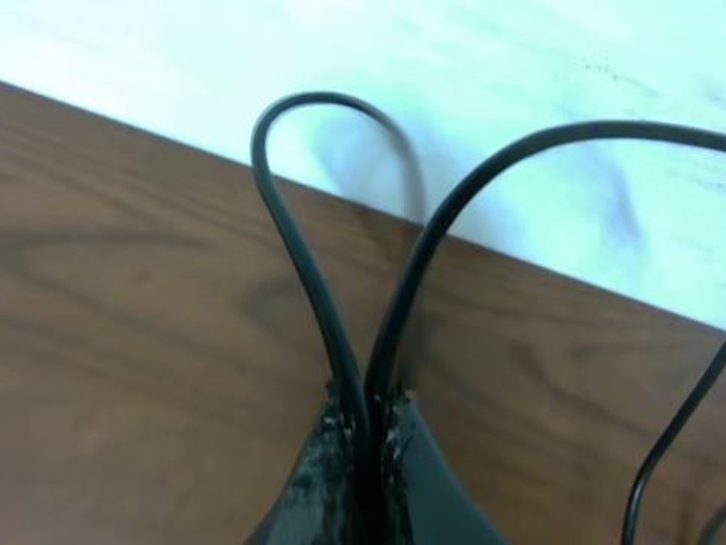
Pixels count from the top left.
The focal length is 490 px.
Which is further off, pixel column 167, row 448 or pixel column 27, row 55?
pixel column 27, row 55
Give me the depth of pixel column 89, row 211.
270mm
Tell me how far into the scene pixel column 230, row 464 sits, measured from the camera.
232mm
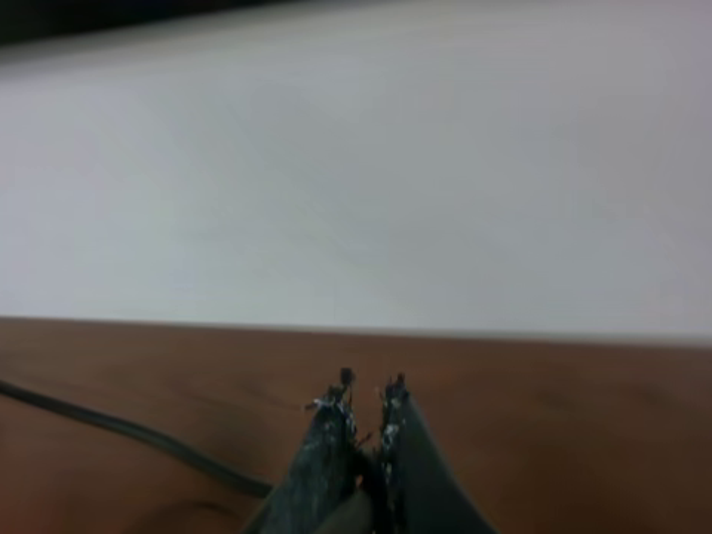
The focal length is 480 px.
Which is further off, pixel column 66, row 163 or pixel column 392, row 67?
pixel column 66, row 163
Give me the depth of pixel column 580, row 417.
467mm
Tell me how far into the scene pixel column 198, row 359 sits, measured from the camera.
623mm
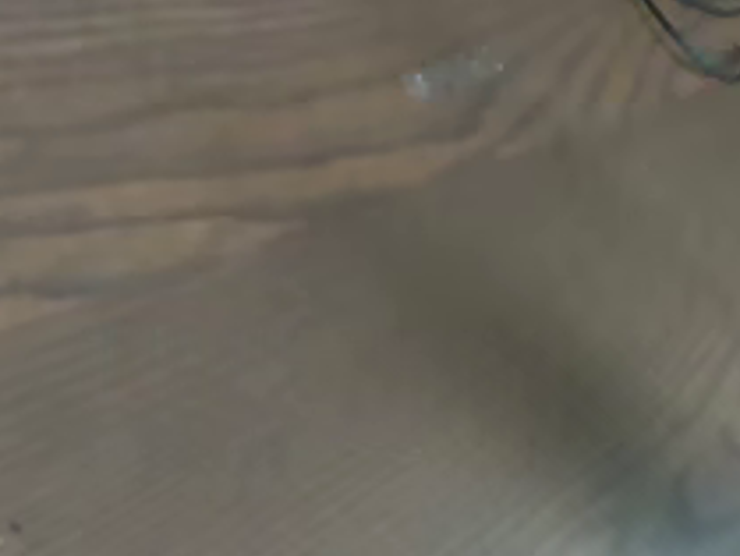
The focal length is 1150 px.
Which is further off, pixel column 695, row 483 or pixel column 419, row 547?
pixel column 695, row 483
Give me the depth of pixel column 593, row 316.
559mm
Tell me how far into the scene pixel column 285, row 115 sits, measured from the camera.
453mm
